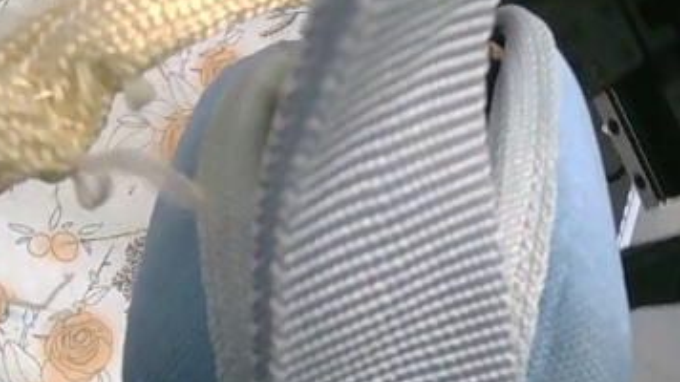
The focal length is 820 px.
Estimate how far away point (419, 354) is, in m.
0.06
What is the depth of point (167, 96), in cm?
38.1
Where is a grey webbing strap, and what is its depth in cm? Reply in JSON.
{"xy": [388, 363], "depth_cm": 6.4}
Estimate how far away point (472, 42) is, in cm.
6.6
